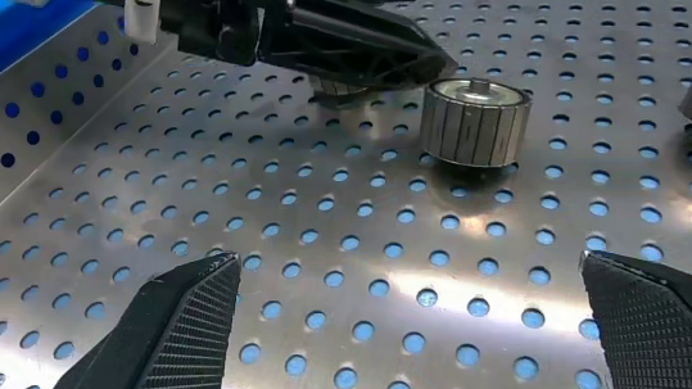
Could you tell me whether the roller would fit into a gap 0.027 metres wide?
no
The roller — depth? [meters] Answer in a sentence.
That's 0.176 metres.
